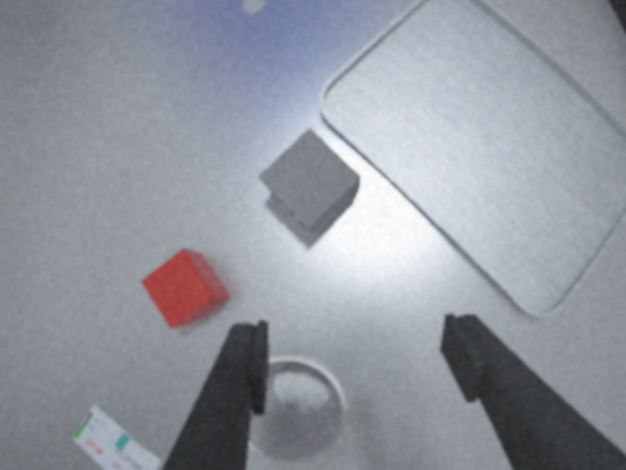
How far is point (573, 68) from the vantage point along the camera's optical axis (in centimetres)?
37.6

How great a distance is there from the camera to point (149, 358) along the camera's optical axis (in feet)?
1.245

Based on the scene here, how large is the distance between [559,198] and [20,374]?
0.564 m

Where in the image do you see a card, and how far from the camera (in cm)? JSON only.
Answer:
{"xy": [115, 451], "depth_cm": 37.0}

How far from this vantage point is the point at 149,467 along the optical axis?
14.41 inches

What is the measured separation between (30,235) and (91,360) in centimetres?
14.8

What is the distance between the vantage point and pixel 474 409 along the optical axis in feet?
1.147

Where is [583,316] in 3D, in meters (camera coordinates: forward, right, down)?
(0.349, 0.245, 0.079)

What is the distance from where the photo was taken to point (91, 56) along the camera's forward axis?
0.426m

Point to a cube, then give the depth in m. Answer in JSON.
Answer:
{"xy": [313, 180], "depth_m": 0.329}

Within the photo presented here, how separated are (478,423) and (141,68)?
47.3cm

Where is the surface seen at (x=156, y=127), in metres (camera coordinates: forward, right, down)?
(0.406, -0.152, -0.103)

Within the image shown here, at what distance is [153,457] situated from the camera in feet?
1.204

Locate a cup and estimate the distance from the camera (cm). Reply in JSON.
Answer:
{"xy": [299, 411], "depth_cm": 35.9}

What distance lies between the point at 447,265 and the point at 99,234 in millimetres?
323

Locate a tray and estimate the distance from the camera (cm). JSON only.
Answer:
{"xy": [490, 143], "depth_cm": 37.2}

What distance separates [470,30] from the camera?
1.269 ft

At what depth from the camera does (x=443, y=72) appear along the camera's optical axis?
38.4 cm

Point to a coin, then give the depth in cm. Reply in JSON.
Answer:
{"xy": [253, 4], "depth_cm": 41.2}
